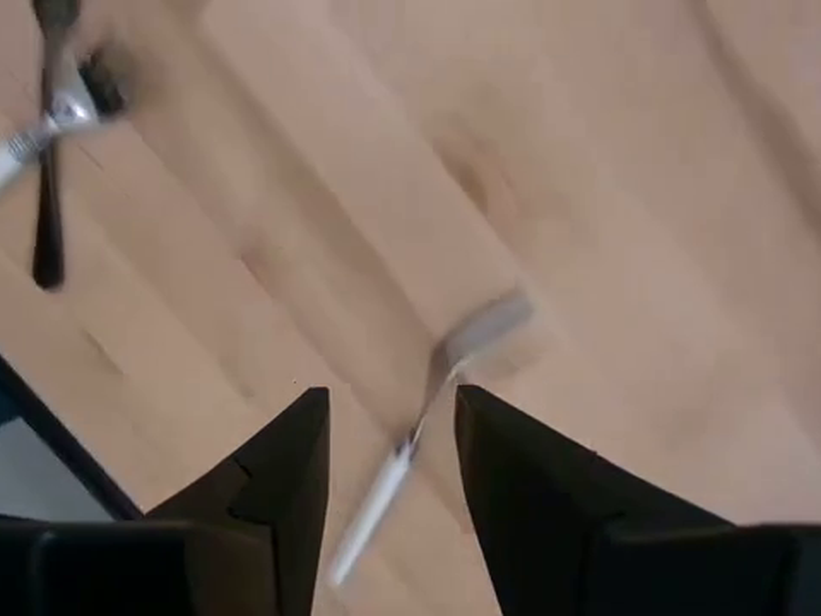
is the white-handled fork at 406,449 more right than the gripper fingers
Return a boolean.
true
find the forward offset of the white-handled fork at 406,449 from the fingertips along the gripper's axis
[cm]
11.2
